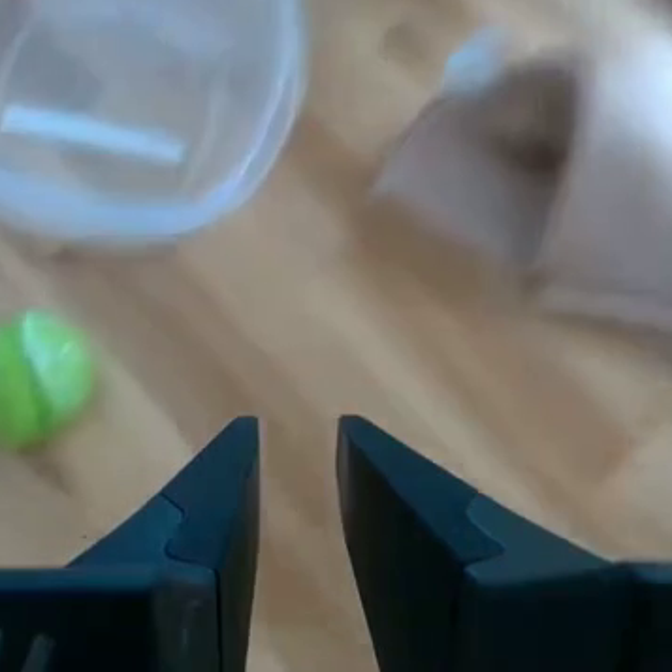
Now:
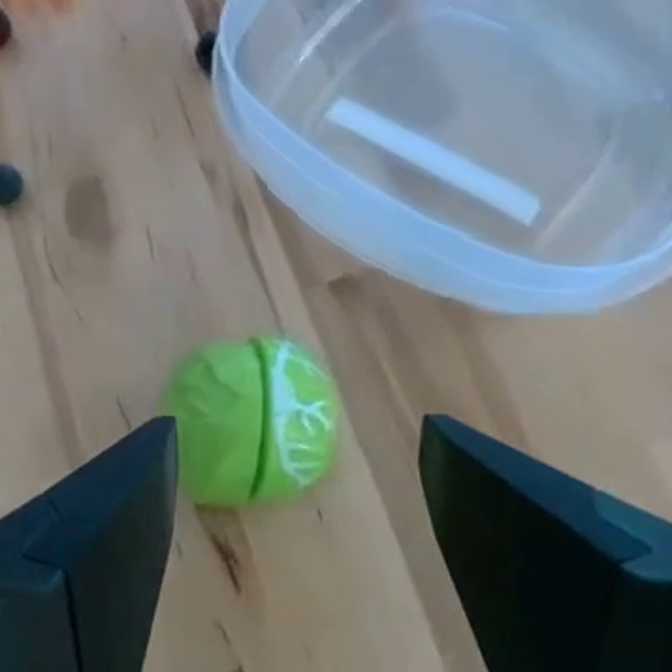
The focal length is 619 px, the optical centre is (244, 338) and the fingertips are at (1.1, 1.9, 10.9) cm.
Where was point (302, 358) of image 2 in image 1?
[44, 320]
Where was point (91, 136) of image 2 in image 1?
out of view
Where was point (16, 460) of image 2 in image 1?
out of view
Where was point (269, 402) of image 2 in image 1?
[30, 360]
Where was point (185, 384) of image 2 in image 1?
out of view
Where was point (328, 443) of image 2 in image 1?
[84, 369]
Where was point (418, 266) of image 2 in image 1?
[110, 224]
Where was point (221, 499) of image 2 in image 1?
[26, 439]
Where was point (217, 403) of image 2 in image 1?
out of view
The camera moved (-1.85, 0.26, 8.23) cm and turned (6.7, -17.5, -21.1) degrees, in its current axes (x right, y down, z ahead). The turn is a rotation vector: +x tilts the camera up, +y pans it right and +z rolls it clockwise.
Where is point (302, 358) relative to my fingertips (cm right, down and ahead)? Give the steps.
Match in image 1: (44, 320)
Lens distortion: small
Corrected for the turn = (44, 320) rotated by (-6.7, 17.5, 21.1) degrees = (242, 357)
Parallax in x = 242 - 302 = -60 px
Pixels from centre = 242 - 244 = -2 px
Depth = (focal length × move right - pixels from centre × move ahead) / parallax = (619 × (-1.85) - (-2) × 8.23) / (-60) = (-1145.15 - (-16.46)) / (-60) = -1128.69 / (-60) = 18.8 cm
Right of the camera = (x - centre x) × depth / focal length = (302 - 244) × 18.8 / 619 = 1.8 cm
Down from the camera = (y - centre y) × depth / focal length = (358 - 338) × 18.8 / 619 = 0.6 cm
From the fingertips = (right, down, depth) - fingertips = (1.8, 0.6, 18.8) - (1.1, 1.9, 10.9) = (0.7, -1.3, 7.9) cm
If I closed now, would that point be between the fingertips? no
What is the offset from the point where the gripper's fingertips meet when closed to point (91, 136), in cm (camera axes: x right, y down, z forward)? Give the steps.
Match in image 1: out of view, so can't triangulate
Estimated depth ≈ 25.3 cm
Right of the camera = (x - centre x) × depth / focal length = (91 - 244) × 25.3 / 619 = -6.3 cm
Down from the camera = (y - centre y) × depth / focal length = (136 - 338) × 25.3 / 619 = -8.3 cm
From the fingertips = (right, down, depth) - fingertips = (-6.3, -8.3, 25.3) - (1.1, 1.9, 10.9) = (-7.4, -10.2, 14.4) cm
If I closed now, would that point be between the fingertips? no
